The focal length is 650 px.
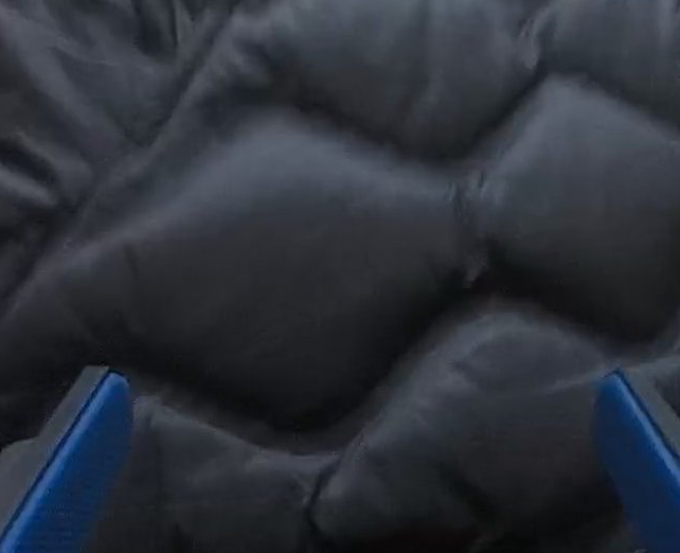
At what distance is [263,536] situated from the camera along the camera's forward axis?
0.14 m

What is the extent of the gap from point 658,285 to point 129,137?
14.1 centimetres

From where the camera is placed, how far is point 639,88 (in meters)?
0.18

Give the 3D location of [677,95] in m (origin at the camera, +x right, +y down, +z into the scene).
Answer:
(0.106, -0.055, 0.179)

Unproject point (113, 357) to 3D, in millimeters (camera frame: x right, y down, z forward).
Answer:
(-49, 18, 137)

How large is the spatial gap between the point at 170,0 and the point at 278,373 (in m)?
0.10

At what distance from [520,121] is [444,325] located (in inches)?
2.37

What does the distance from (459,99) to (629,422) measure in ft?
0.32

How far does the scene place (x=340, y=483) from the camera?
142 millimetres

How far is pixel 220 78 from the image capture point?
0.495 feet

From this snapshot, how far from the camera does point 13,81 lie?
0.14 m

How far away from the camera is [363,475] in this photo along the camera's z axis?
0.14 metres

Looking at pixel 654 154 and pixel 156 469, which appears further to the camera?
pixel 654 154

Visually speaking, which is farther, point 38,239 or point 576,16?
point 576,16

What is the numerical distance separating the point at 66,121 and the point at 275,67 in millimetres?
53

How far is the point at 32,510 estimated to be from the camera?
0.08 m

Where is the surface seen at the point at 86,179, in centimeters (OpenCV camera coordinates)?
(-5.7, -2.1, 13.7)

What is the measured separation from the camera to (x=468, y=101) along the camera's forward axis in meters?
0.16

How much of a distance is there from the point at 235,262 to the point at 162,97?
44 mm

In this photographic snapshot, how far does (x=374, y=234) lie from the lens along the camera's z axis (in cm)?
14.9
